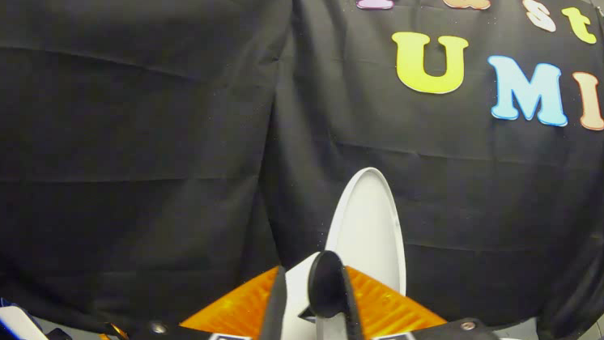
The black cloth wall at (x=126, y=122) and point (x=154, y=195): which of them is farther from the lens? Point (x=154, y=195).
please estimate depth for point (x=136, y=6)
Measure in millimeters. 491 millimeters.
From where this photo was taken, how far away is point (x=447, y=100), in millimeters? 852 millimeters.
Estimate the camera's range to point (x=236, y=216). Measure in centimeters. 97.6 centimeters.
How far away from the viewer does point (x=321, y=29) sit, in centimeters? 101.5 centimeters.
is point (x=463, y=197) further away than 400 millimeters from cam Yes.
